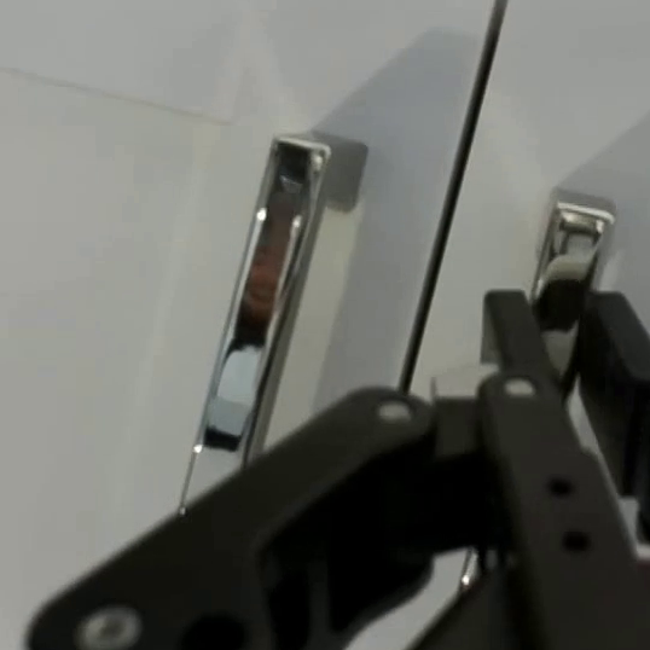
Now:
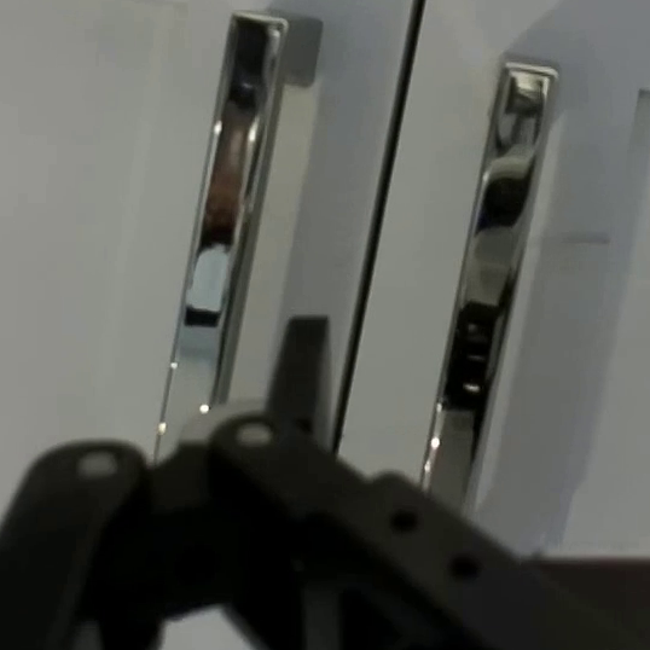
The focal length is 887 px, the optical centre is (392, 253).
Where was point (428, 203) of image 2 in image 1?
[468, 341]
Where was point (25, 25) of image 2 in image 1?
[65, 134]
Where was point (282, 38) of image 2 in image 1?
[324, 162]
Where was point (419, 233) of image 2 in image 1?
[457, 373]
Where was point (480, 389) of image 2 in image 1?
hidden
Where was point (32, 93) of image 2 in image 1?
[65, 202]
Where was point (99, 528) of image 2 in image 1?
on the gripper
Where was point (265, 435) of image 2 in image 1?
on the gripper
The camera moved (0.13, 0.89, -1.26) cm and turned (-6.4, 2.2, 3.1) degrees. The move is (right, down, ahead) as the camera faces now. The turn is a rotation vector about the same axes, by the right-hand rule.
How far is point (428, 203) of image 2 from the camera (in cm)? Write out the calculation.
In image 1: (468, 341)
Lens distortion: small
Corrected for the turn = (468, 341) rotated by (6.4, -2.2, -3.1) degrees = (435, 238)
Parallax in y = 238 - 203 = 35 px
Pixels from centre = 238 - 253 = -15 px
Depth = (focal length * move down - pixels from centre * move ahead) / parallax = (887 * 0.89 - (-15) * (-1.26)) / 35 = (789.43 - 18.9) / 35 = 770.53 / 35 = 22.0 cm
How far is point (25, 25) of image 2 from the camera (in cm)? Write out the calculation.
In image 1: (65, 134)
Lens distortion: small
Corrected for the turn = (65, 134) rotated by (6.4, -2.2, -3.1) degrees = (10, 48)
Parallax in y = 48 - 25 = 23 px
Pixels from centre = 48 - 253 = -205 px
Depth = (focal length * move down - pixels from centre * move ahead) / parallax = (887 * 0.89 - (-205) * (-1.26)) / 23 = (789.43 - 258.3) / 23 = 531.13 / 23 = 23.1 cm
